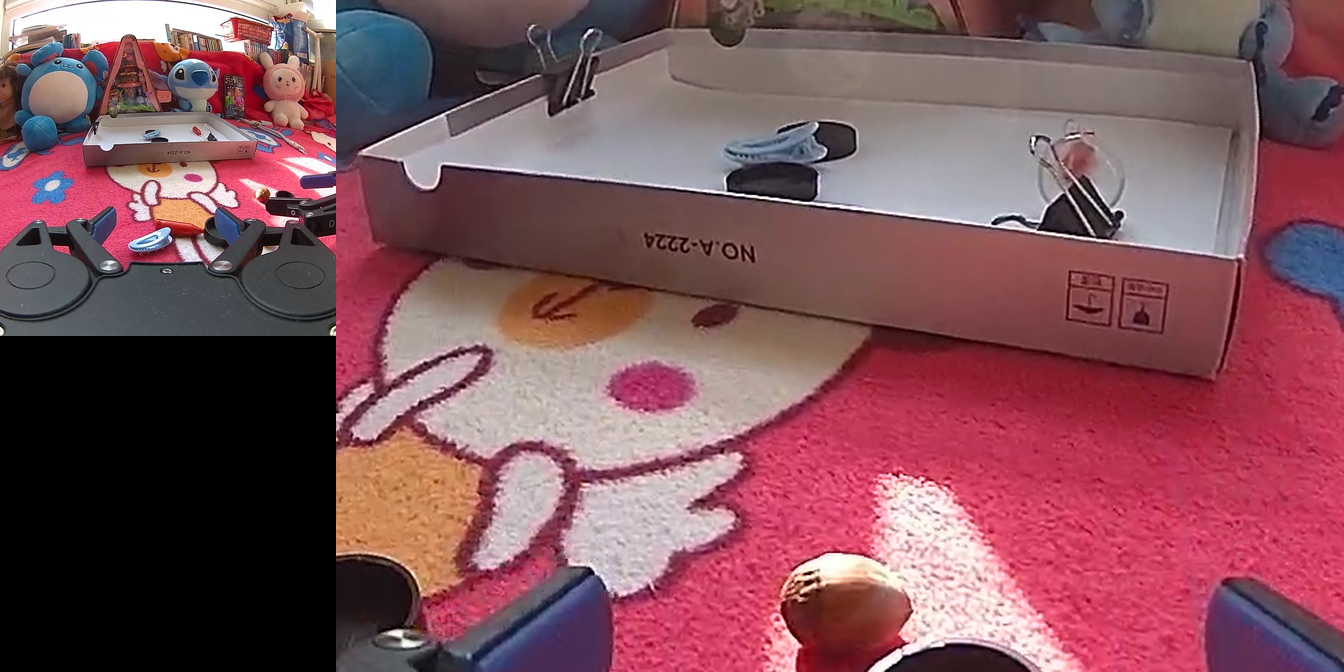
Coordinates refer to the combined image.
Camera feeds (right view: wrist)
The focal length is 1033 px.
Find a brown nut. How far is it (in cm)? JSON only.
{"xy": [845, 601], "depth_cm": 17.8}
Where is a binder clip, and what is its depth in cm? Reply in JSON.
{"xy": [1077, 208], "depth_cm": 33.0}
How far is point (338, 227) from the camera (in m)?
0.357
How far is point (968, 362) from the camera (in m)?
0.269
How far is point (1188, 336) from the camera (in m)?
0.255
